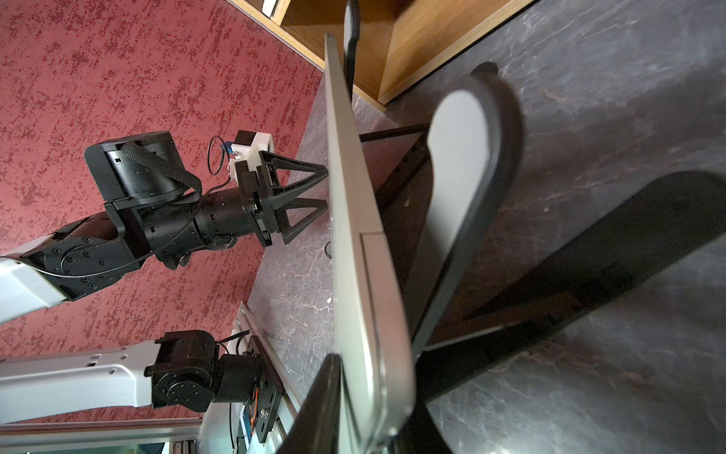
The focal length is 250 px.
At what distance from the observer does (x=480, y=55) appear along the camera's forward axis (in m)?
0.247

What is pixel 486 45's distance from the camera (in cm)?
24.3

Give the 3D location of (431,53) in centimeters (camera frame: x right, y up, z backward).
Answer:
(8.1, 17.6, -28.3)

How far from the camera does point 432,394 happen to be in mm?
168

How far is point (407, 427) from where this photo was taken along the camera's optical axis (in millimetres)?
65

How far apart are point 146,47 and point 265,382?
0.735 metres

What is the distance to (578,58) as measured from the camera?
0.170 m

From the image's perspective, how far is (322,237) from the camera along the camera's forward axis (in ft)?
1.351

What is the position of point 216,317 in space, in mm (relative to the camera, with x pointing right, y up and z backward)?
(-376, -234, -673)

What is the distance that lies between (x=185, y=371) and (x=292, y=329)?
0.471 feet

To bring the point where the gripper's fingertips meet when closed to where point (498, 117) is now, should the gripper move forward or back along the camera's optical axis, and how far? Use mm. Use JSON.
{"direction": "back", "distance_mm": 42}

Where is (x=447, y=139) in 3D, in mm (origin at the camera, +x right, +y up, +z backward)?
(24, 21, -69)

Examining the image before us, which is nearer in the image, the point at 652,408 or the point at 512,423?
the point at 652,408

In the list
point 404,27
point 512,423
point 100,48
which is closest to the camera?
point 512,423

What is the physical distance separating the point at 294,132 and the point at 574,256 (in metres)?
0.773

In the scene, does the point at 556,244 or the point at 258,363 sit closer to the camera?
the point at 556,244

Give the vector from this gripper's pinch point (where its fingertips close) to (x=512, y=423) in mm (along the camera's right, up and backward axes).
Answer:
(83, -51, -42)

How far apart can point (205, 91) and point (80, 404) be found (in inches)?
24.82

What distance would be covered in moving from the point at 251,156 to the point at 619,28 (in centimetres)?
36.2

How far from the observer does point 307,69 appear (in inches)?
32.04

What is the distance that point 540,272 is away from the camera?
148mm

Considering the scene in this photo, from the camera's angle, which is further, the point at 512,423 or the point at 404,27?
the point at 404,27

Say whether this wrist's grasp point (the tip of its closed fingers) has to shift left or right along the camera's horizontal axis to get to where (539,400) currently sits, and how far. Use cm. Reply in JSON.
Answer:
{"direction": "right", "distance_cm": 9.3}

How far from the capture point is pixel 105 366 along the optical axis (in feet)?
1.041

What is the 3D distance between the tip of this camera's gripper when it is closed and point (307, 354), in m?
0.271

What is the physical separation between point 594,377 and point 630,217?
0.241 ft

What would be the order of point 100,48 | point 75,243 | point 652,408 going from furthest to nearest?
point 100,48
point 75,243
point 652,408
